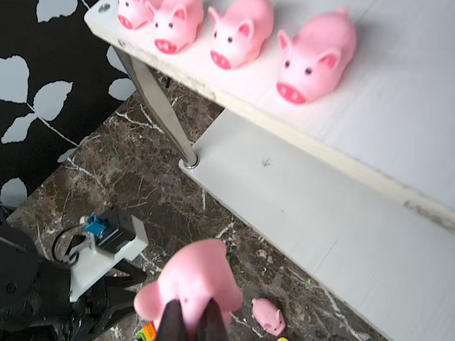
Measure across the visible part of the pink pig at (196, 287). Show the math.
Actual size ≈ 3.6 cm
Opposite edges: (135, 309), (233, 275)
Size in the image = √((233 - 135)² + (309 - 275)²) = 104 px
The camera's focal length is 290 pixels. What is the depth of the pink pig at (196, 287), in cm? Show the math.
Distance = focal length · actual size / size in the image = 290 · 3.6 / 104 = 10.0 cm
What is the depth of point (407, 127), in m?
0.130
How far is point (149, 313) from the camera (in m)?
0.097
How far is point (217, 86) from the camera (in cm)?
18.1
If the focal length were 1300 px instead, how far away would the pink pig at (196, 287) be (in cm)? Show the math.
Distance = focal length · actual size / size in the image = 1300 · 3.6 / 104 = 45.0 cm
